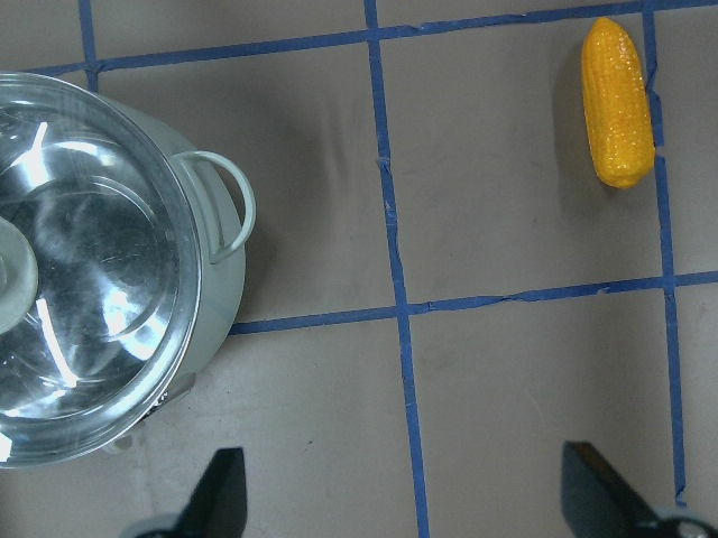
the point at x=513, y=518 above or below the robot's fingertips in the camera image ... Below
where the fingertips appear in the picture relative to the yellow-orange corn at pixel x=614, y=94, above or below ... Below
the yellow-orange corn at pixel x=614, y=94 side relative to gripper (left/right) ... Right
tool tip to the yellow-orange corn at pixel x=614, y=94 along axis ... 27.0 centimeters
